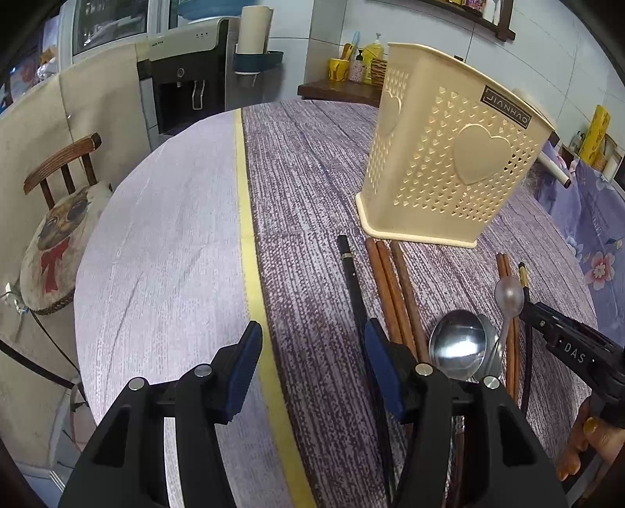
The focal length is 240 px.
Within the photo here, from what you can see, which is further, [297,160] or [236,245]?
[297,160]

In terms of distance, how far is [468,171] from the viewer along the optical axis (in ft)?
0.46

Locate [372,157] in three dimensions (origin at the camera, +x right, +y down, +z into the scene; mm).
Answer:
(51, -90, 187)

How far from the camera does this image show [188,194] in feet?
0.68

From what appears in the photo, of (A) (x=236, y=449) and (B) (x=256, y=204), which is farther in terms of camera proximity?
(B) (x=256, y=204)

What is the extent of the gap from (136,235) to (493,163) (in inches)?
11.75

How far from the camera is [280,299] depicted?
0.499 feet

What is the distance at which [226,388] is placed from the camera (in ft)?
0.22

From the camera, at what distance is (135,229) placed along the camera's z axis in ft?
0.57

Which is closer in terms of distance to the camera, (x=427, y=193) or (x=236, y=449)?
(x=236, y=449)

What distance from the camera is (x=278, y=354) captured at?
0.425 feet

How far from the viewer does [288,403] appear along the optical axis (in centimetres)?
11.2

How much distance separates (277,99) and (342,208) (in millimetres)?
799

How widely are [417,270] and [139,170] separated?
0.34 m

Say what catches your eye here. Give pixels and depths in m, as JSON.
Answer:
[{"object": "outer black chopstick", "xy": [353, 285], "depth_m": 0.162}]

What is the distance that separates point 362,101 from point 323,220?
0.65m

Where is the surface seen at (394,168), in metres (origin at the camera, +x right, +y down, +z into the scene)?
(0.056, -0.065, 0.150)

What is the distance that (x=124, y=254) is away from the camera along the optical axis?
155 millimetres
